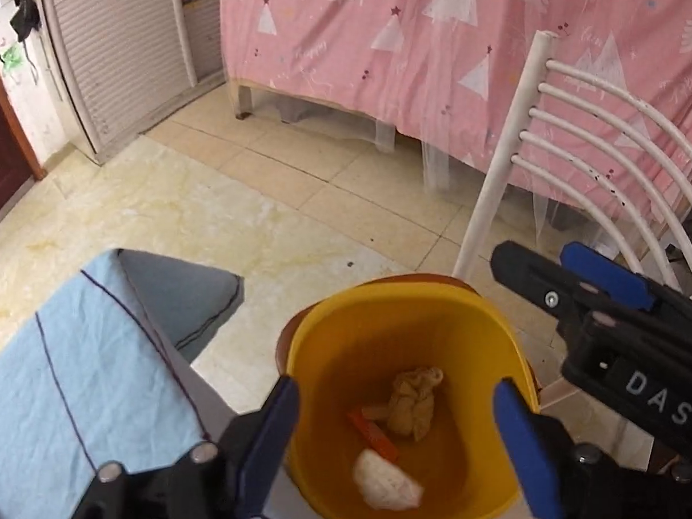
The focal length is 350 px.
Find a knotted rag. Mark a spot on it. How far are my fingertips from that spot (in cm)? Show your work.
Where the fingertips would meet: at (395, 391), depth ~ 13.1 cm
Knotted rag: at (414, 404), depth ~ 44.5 cm
Forward = object depth - fingertip depth = 44.5 - 13.1 = 31.4 cm
Right of the fingertips ~ 2.4 cm
Down from the fingertips ~ 10.2 cm
Total distance = sqrt(forward**2 + right**2 + down**2) = sqrt(31.4**2 + 2.4**2 + 10.2**2) = 33.1 cm
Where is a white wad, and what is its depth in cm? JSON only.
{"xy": [388, 488], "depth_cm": 38.2}
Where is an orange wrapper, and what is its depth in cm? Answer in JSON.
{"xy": [372, 430], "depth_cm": 43.7}
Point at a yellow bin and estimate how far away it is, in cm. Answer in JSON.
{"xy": [334, 333], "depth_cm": 33.8}
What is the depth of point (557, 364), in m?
0.984
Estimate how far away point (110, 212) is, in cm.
116.5
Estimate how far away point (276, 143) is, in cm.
143.6
